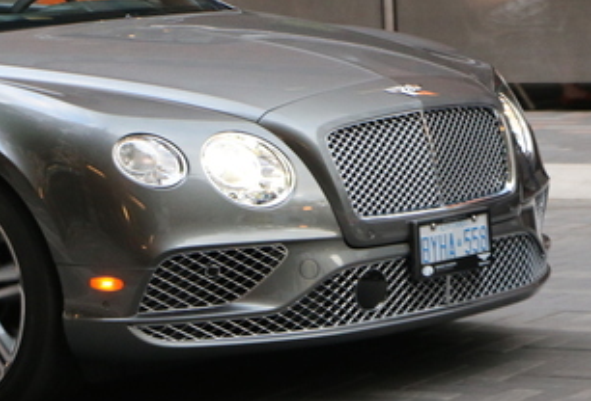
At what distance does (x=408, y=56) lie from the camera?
21.3ft

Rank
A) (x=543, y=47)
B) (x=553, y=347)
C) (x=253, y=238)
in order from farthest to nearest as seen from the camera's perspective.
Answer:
(x=543, y=47) > (x=553, y=347) > (x=253, y=238)

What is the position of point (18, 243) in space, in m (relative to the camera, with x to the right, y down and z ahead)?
(-0.75, 0.12, 5.74)

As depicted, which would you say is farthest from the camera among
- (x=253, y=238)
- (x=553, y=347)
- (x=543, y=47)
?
(x=543, y=47)

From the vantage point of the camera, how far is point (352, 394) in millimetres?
6106

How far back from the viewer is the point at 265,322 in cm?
579

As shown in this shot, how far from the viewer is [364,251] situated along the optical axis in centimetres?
583

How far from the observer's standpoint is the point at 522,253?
21.0ft

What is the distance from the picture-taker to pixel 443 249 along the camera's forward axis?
600 cm

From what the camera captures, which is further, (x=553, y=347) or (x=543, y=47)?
(x=543, y=47)

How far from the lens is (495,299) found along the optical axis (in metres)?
6.24

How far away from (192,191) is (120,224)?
208 millimetres

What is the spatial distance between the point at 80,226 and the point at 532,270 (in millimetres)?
1529

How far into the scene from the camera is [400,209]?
5.93 meters

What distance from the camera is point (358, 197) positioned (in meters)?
5.83

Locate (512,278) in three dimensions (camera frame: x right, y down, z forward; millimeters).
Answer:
(653, 235, 6347)

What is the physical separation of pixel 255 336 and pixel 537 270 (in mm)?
1122

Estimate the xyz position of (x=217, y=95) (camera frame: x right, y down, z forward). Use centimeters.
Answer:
(-22, -29, 582)

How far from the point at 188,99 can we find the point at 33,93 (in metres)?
0.43

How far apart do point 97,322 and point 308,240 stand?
608 millimetres

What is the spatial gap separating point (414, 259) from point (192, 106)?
0.76 meters

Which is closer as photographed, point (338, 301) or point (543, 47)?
point (338, 301)
